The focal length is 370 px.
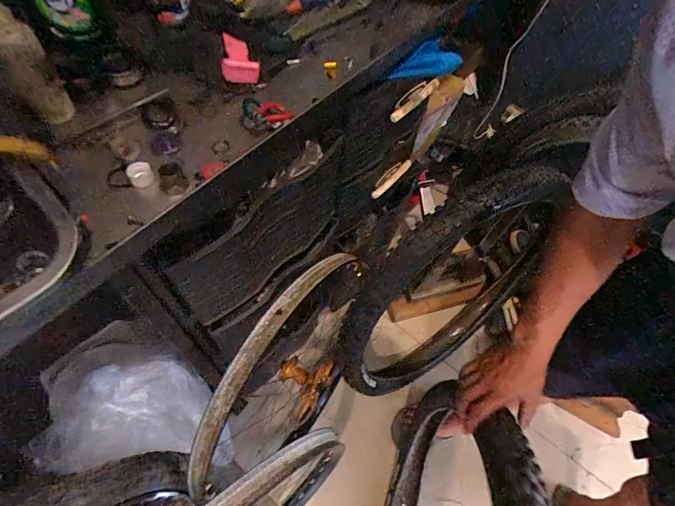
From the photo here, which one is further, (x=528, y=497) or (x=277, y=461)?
(x=277, y=461)

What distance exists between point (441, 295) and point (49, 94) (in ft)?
3.619

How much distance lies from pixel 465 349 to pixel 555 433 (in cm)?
32.9

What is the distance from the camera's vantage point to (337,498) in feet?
3.233

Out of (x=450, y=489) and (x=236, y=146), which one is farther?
(x=450, y=489)

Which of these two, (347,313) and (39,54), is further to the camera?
(347,313)

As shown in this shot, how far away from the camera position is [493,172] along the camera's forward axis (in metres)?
1.170

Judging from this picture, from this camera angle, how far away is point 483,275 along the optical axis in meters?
1.214

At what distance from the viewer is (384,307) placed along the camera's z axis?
99.1cm

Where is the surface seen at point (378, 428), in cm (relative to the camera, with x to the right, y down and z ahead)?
(11.8, 50.7, 108.0)

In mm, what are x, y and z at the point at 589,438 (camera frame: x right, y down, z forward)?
(708, 521, 1054)

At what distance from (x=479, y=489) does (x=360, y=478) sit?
324mm

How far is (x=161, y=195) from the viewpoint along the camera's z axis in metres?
0.390

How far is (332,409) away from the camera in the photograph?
3.481 ft

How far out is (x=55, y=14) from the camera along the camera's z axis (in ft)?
1.429

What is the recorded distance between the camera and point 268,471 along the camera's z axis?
540 mm

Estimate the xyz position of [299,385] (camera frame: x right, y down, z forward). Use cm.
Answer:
(-8.8, 30.2, 85.7)

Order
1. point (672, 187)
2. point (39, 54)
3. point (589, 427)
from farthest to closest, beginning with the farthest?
point (589, 427) → point (39, 54) → point (672, 187)

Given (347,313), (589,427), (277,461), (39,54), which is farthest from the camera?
(589,427)

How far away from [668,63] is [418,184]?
37.27 inches

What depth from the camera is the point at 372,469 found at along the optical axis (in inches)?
40.86

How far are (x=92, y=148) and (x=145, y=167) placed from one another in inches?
2.16

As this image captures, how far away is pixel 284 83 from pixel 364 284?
561 mm
